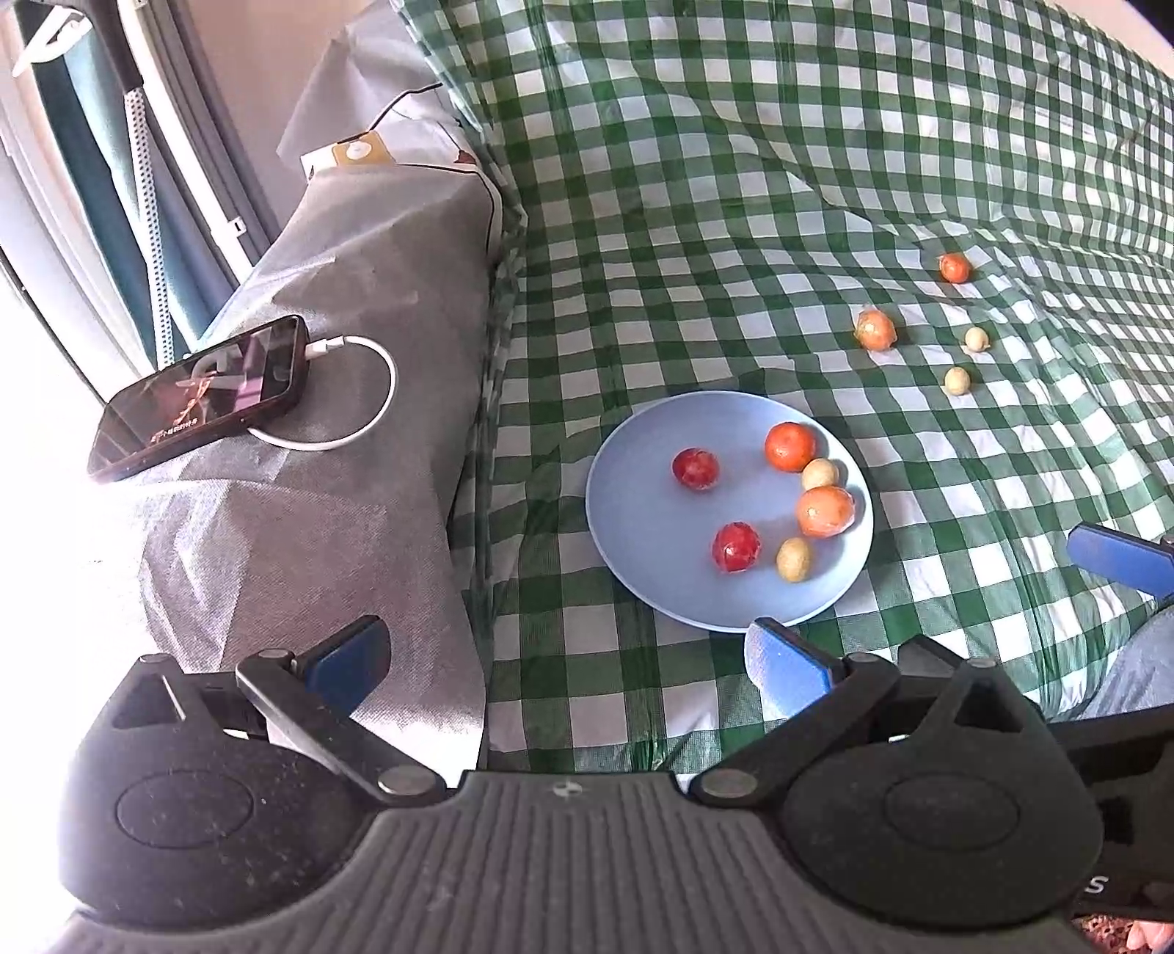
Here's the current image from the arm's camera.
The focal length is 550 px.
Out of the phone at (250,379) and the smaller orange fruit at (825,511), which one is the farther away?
the smaller orange fruit
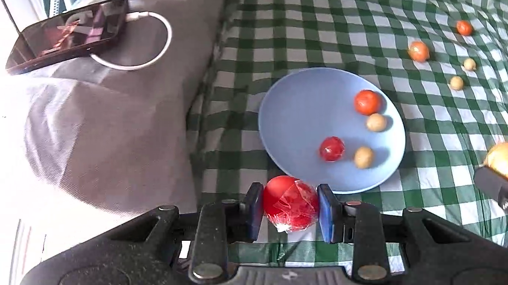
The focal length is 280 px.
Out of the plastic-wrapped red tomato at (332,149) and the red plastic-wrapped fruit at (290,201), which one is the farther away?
the plastic-wrapped red tomato
